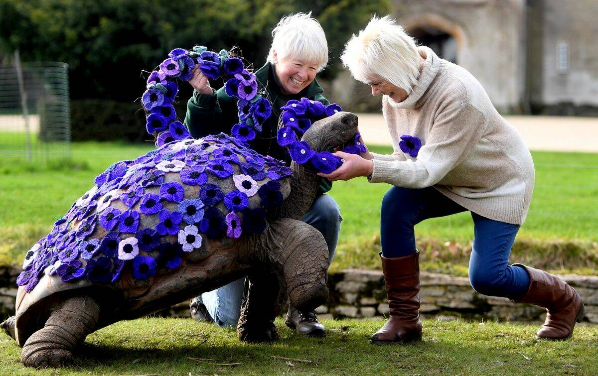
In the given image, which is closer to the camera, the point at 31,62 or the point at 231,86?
the point at 231,86

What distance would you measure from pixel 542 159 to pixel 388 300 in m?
15.4

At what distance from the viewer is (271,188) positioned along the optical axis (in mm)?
6770

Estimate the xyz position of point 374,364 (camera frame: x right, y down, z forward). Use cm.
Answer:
(37, 85, 685)

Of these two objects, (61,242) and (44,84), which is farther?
(44,84)

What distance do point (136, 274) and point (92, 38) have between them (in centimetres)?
2539

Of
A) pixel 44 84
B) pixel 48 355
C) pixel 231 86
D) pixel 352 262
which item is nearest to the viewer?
pixel 48 355

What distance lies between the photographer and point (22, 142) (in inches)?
1145

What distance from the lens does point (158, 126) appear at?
766 cm

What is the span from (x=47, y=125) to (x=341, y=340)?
21026 mm

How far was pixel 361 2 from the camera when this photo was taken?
33.9 m

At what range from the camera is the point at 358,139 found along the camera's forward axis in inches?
292

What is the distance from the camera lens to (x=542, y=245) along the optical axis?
37.9 feet

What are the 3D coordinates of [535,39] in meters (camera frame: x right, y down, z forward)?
(9.36, -5.87, 56.12)

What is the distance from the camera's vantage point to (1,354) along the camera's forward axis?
7000 mm

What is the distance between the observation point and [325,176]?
6930mm

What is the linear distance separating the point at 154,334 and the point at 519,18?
45899mm

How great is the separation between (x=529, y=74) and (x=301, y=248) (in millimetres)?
50445

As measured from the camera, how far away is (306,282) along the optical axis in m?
6.57

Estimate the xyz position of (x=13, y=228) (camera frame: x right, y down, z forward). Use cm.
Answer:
(-248, 35, 1234)

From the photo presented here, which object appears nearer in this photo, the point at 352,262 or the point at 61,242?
the point at 61,242

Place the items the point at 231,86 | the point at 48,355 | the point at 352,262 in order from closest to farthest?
the point at 48,355
the point at 231,86
the point at 352,262

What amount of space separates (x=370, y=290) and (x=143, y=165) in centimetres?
410
